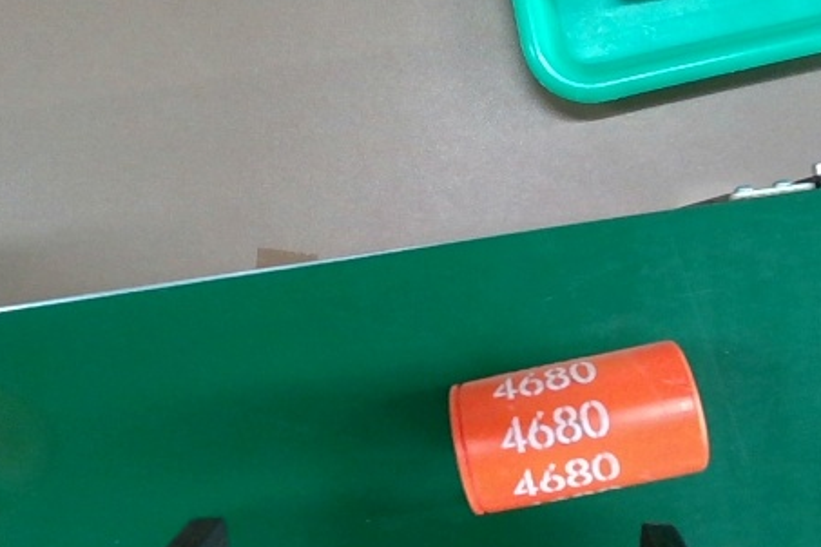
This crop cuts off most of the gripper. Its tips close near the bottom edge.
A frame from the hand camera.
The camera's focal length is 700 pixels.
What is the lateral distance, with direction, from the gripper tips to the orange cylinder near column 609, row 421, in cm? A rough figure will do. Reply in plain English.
Close to 5 cm right.
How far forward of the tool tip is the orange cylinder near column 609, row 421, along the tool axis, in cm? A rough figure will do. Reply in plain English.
That'd be 4 cm.
